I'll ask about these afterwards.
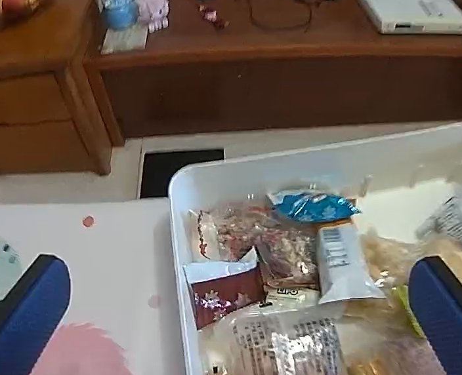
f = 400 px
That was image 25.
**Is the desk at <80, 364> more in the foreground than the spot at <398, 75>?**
Yes

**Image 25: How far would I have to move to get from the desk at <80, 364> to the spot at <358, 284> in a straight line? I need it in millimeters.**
~249 mm

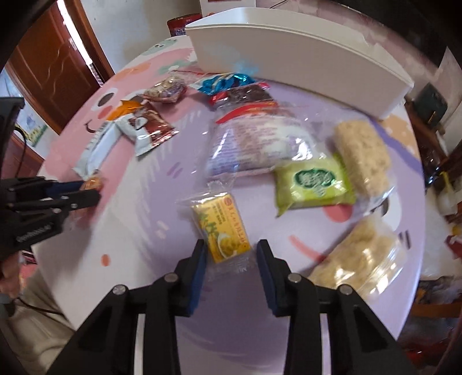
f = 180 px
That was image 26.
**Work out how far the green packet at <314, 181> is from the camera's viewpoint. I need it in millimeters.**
Around 123 mm.

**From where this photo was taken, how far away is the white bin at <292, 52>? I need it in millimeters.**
The white bin at <292, 52> sits about 142 mm away.

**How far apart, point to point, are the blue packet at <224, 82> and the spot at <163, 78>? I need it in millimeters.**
approx 146 mm

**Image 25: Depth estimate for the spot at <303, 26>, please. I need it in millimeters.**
Roughly 1083 mm from the viewpoint.

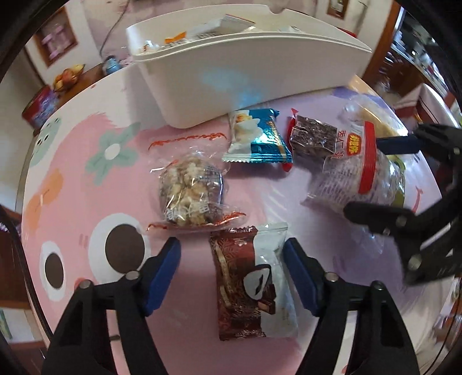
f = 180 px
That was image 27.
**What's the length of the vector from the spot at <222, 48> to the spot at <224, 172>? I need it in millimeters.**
97 mm

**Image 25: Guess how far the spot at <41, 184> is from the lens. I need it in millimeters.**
The depth is 1259 mm.

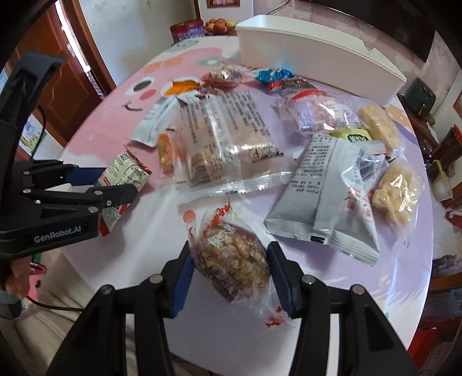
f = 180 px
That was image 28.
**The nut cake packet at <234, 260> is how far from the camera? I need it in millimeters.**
Roughly 94 mm from the viewpoint.

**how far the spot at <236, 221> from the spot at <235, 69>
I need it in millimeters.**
Looks like 230 mm.

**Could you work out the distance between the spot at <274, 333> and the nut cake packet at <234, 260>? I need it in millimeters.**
They're about 84 mm apart.

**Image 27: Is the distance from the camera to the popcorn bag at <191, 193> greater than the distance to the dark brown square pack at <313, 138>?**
No

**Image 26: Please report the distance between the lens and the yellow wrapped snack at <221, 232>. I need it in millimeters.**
109 mm.

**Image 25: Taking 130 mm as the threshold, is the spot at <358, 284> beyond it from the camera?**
Yes

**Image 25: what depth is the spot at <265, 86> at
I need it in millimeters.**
1164 mm.

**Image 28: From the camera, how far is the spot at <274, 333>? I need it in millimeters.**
110 mm or so.

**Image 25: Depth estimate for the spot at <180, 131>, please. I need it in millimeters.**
The depth is 1329 mm.

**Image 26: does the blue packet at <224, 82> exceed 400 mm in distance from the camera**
No

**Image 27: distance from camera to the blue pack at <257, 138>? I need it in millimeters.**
Approximately 124 mm.

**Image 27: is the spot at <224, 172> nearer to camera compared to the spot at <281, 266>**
No

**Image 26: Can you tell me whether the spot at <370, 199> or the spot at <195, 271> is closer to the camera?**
The spot at <195, 271> is closer to the camera.

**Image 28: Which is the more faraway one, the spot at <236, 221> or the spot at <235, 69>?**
The spot at <235, 69> is further away.

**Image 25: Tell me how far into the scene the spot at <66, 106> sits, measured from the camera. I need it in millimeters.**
Looks like 1010 mm.

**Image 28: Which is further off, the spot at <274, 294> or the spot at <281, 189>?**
My answer is the spot at <281, 189>.

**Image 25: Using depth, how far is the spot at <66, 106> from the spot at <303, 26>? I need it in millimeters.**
It's about 708 mm.

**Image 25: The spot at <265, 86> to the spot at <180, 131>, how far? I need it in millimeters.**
Best guess: 337 mm.

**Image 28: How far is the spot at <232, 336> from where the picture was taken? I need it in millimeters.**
Approximately 112 mm.

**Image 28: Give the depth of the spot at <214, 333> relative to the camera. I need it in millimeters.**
Close to 114 mm.

